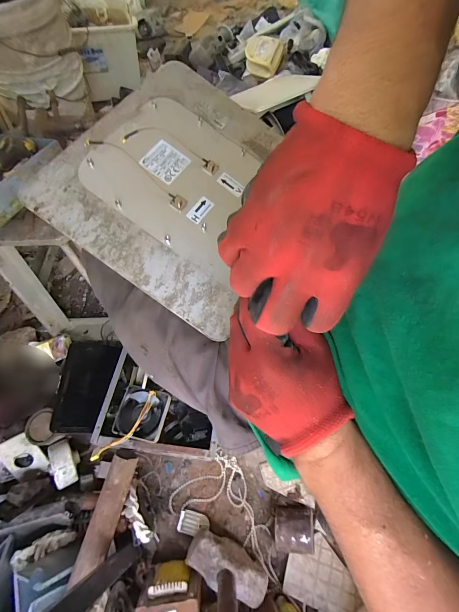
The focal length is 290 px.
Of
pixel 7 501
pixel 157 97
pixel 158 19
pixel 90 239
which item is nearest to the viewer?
pixel 90 239

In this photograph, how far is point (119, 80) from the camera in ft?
3.798

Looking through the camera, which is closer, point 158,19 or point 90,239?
point 90,239

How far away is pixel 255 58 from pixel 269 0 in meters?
0.930

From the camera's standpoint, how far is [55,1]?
2.393 feet

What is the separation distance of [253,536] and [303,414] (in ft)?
1.981

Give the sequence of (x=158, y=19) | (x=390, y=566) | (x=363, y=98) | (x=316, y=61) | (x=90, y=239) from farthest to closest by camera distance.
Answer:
(x=158, y=19) → (x=316, y=61) → (x=90, y=239) → (x=390, y=566) → (x=363, y=98)

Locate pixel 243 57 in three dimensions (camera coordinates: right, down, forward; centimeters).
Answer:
(6.1, -102.0, 114.5)

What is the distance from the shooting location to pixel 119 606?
56.0 cm

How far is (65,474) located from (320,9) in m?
1.708

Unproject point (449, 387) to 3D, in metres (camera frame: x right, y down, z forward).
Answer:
(0.108, 0.039, 0.141)

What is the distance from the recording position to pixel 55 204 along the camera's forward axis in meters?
0.354

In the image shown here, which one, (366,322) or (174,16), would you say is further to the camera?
(174,16)

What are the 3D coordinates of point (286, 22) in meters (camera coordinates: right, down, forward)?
(0.227, -1.130, 1.097)

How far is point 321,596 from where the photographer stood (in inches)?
23.70

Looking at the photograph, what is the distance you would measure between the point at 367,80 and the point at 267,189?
72 mm

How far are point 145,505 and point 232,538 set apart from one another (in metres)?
0.200

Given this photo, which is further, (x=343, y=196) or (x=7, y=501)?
(x=7, y=501)

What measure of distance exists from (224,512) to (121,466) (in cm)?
25.3

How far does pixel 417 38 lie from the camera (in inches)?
5.26

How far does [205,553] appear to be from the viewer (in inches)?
22.96

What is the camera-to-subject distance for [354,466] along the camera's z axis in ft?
0.696

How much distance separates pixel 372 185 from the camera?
15.1cm
